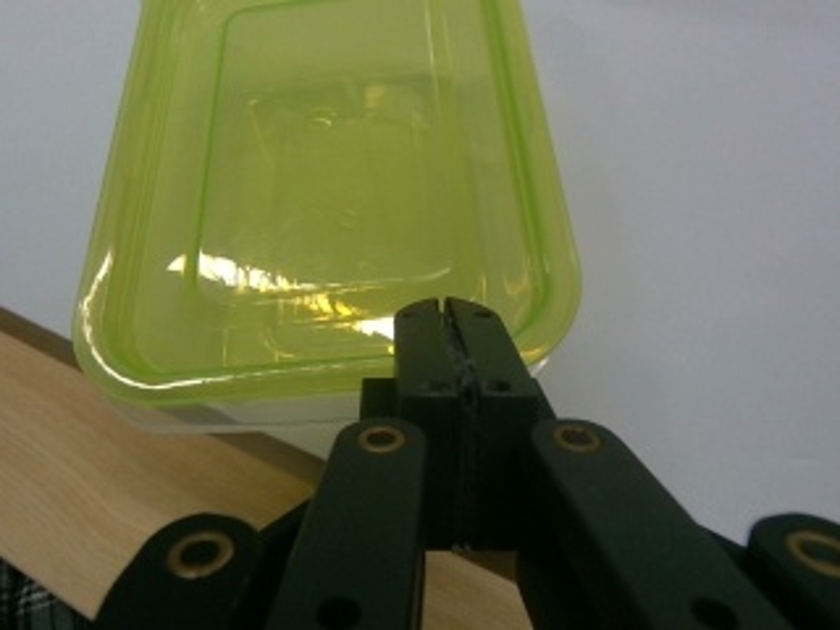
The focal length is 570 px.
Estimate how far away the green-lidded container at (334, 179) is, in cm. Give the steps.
Physical span ≈ 15.4 cm
Edge pixels: (101, 204), (563, 204)
Span in pixels = 563 − 101 = 462 px
Depth = focal length × physical span ÷ span in pixels = 570 × 15.4 ÷ 462 = 19.0 cm
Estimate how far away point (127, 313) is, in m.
0.176
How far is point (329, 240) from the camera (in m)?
0.195
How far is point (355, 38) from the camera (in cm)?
23.4
